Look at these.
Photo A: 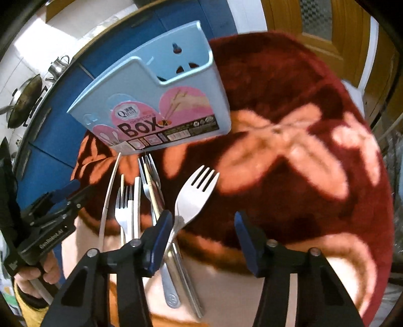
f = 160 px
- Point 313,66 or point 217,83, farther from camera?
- I'd go with point 313,66.
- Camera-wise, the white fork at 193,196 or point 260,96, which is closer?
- The white fork at 193,196 is closer to the camera.
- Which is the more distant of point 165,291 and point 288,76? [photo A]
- Farther: point 288,76
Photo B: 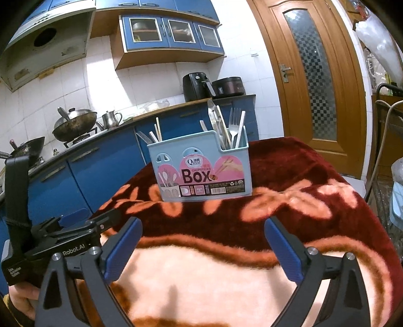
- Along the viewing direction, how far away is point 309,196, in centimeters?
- Its depth is about 20.3cm.
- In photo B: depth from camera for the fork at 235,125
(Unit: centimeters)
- I'd estimate 29.5cm.
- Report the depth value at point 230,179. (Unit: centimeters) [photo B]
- 26.4cm or so.
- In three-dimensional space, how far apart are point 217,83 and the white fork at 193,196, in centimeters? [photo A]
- I get 10.8cm.
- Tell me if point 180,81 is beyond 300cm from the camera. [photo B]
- no
